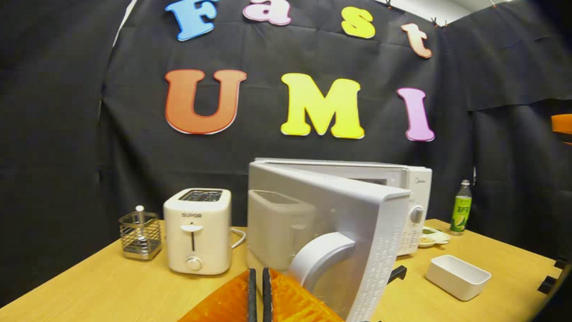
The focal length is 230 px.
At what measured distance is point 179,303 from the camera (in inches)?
10.24

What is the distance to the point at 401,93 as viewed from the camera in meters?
0.912

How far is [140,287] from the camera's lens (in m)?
0.274

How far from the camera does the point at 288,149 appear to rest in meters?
0.854

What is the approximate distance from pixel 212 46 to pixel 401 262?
3.483ft

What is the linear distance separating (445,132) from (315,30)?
0.815 metres

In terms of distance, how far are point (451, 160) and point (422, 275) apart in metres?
0.772

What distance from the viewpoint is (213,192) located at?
1.646 feet

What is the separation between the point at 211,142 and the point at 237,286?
74.6cm

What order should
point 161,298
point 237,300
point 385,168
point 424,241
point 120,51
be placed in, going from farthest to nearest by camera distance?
point 120,51 → point 424,241 → point 385,168 → point 161,298 → point 237,300

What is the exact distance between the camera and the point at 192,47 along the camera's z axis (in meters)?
0.788

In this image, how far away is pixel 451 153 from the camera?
88.6cm

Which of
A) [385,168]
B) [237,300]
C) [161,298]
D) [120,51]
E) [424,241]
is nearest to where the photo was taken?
[237,300]

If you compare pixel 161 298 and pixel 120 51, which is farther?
pixel 120 51

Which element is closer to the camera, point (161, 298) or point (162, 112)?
point (161, 298)

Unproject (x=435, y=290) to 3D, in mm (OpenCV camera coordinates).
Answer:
(294, 267, 295)

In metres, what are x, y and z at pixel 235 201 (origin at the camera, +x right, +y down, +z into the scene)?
(-0.184, 0.170, 0.811)

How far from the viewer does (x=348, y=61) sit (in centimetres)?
91.9

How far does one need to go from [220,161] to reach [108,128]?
19.01 inches

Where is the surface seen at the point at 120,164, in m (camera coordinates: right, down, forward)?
(-0.625, 0.007, 0.705)

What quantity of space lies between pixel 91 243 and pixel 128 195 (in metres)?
0.274

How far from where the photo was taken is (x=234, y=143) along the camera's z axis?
817 mm

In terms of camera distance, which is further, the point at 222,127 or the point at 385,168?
the point at 222,127
